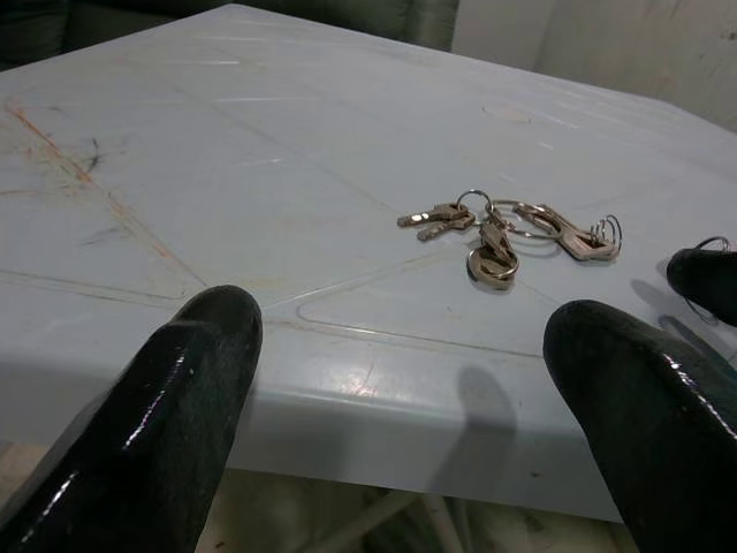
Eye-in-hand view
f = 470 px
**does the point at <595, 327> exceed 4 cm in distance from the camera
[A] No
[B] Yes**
[B]

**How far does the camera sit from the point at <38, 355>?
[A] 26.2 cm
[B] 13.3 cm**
[B]

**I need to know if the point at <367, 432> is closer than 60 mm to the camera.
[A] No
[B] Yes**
[A]

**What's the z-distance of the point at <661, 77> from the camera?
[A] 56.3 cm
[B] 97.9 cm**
[B]

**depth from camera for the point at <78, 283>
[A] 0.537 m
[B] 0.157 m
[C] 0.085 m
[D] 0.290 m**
[B]

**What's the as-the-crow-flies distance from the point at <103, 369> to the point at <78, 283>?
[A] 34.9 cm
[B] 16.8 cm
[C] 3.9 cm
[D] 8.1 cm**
[C]

